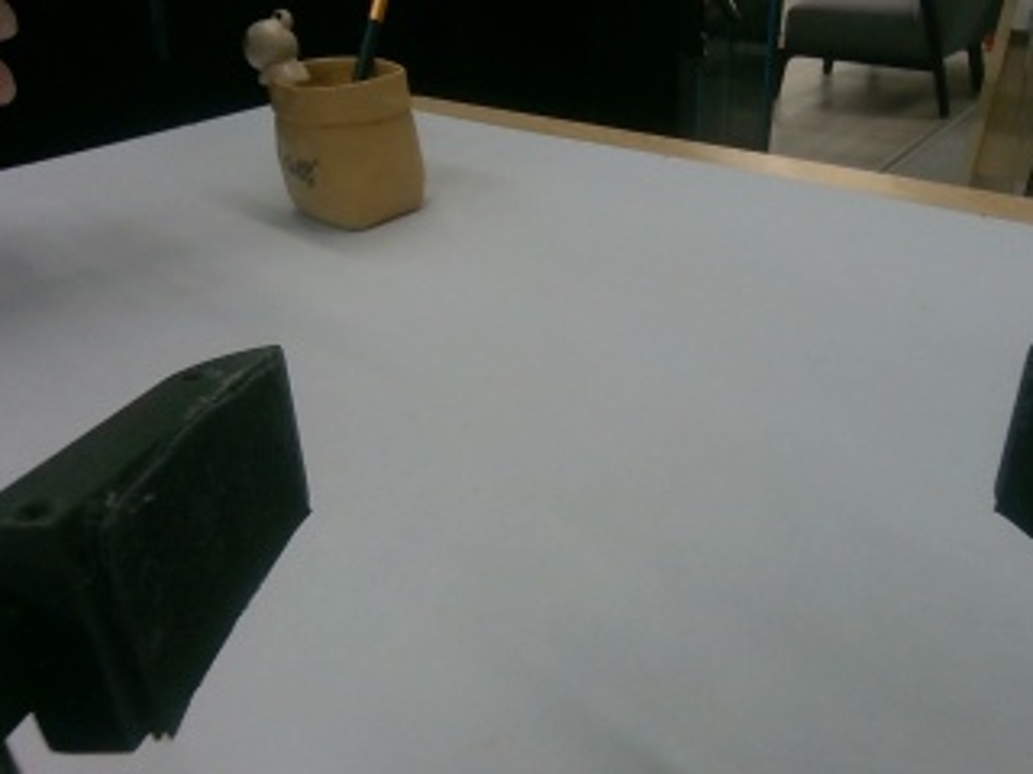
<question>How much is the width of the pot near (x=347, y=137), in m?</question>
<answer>0.076</answer>
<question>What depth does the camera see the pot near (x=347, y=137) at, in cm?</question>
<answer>36.3</answer>
